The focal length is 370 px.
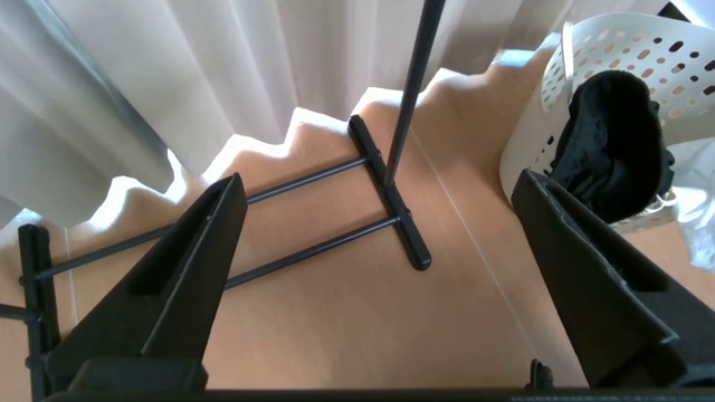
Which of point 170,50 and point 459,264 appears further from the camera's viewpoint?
point 459,264

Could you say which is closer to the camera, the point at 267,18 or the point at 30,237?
the point at 267,18

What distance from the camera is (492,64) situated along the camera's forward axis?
1.05m

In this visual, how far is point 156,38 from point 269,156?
0.39 m

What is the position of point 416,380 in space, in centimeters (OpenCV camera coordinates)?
(12.2, 35.4, 72.1)

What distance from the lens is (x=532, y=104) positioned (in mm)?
714

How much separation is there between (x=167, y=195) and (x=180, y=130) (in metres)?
0.23

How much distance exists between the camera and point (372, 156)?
887 millimetres

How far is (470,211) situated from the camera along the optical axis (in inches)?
34.41

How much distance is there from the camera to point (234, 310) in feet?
2.50

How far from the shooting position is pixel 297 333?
2.465 ft

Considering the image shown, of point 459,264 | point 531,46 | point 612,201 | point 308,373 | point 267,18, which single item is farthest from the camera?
point 531,46

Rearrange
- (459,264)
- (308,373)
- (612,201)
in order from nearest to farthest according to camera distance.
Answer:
(612,201), (308,373), (459,264)

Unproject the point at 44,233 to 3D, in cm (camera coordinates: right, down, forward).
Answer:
(-68.9, 7.3, 80.8)

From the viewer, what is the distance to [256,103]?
0.74 m

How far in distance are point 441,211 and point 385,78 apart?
0.36m

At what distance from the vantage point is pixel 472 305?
78.7 cm

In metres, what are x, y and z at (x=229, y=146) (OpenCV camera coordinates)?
(-0.308, -0.135, 0.906)

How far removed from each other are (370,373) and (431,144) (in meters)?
0.56

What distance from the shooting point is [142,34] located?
53.6cm

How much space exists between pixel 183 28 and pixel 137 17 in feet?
0.26

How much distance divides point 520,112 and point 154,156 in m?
0.91

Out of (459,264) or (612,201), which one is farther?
(459,264)
